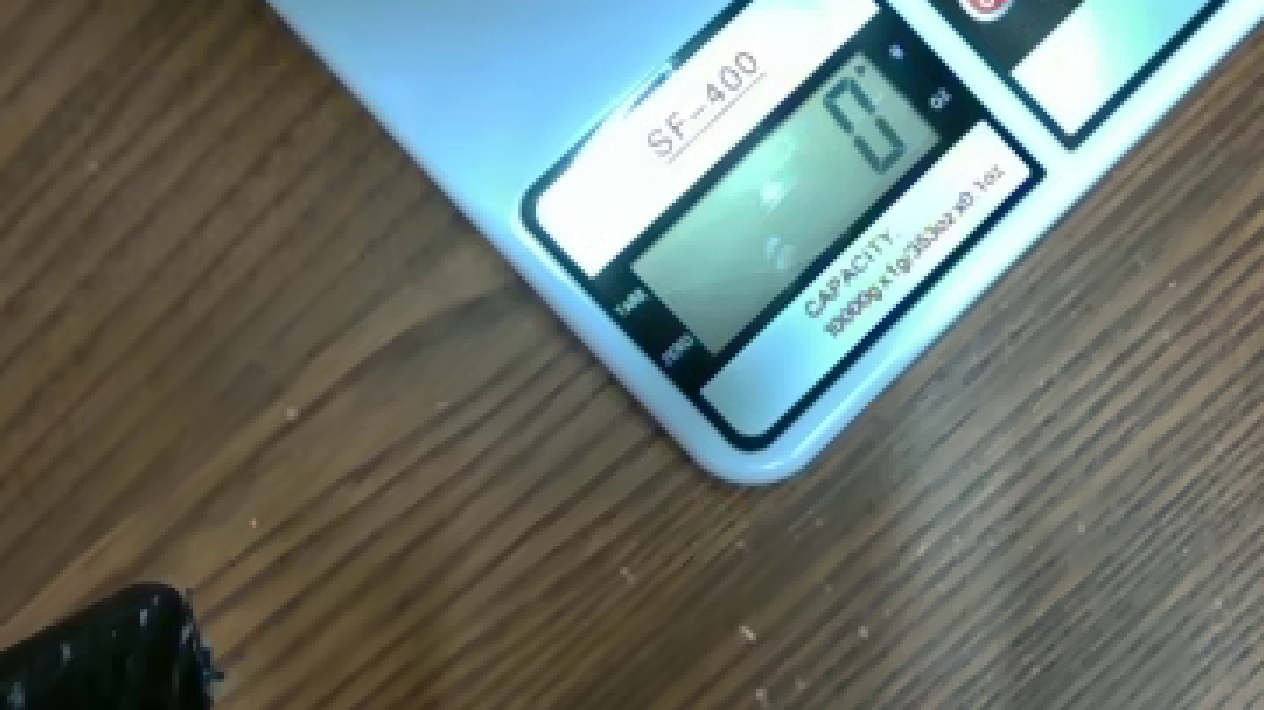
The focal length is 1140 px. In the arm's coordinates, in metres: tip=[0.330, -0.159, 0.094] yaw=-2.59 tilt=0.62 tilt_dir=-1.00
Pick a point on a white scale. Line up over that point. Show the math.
White scale: at (768, 43)
Spot straight below the gripper: (760, 543)
Offset right in the picture ≈ 0.000 m
Offset up in the picture ≈ 0.081 m
Picture right, in the arm's axes = (cos(yaw), sin(yaw)) = (cos(-2.59), sin(-2.59)) = (-0.852, -0.524)
Picture up, in the arm's axes = (-sin(yaw), cos(yaw)) = (0.524, -0.852)
Move = offset right · picture right + offset up · picture up = 0.000 · (-0.852, -0.524) + 0.081 · (0.524, -0.852) = (0.042, -0.069) m
Goal = tip + move = (0.330, -0.159) + (0.042, -0.069) = (0.372, -0.228) m
Distance to move = √(0.042² + (-0.069)²) = 0.081 m
Lined up before the move (within 0.02 m)? 0.081 ≥ 0.02, so no
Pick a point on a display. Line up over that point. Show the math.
Display: at (852, 141)
Spot straight below the gripper: (760, 543)
Offset right in the picture ≈ 0.014 m
Offset up in the picture ≈ 0.065 m
Picture right, in the arm's axes = (cos(yaw), sin(yaw)) = (cos(-2.59), sin(-2.59)) = (-0.852, -0.524)
Picture up, in the arm's axes = (-sin(yaw), cos(yaw)) = (0.524, -0.852)
Move = offset right · picture right + offset up · picture up = 0.014 · (-0.852, -0.524) + 0.065 · (0.524, -0.852) = (0.022, -0.063) m
Goal = tip + move = (0.330, -0.159) + (0.022, -0.063) = (0.352, -0.222) m
Distance to move = √(0.022² + (-0.063)²) = 0.067 m
Lined up before the move (within 0.02 m)? 0.067 ≥ 0.02, so no
